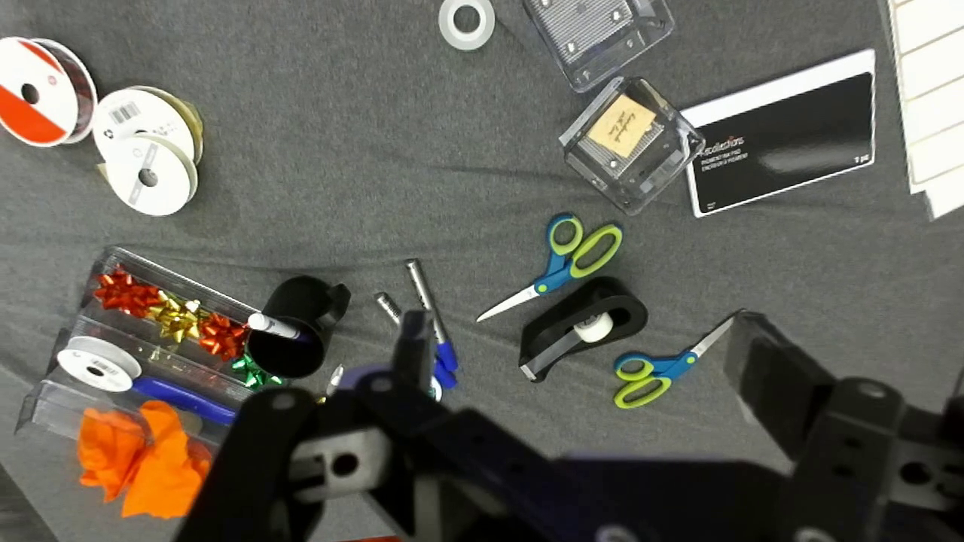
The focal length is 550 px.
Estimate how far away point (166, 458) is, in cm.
67.8
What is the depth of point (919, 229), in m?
0.670
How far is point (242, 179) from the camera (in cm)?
60.7
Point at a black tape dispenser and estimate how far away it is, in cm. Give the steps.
Location: (600, 315)
Endpoints: (520, 354), (634, 296)
Size in the image = √((634 − 520)² + (354 − 296)²) = 128 px
Actual size ≈ 15.4 cm
Distance from the camera = focal length × actual size ÷ size in the image = 550 × 15.4 ÷ 128 = 66.2 cm
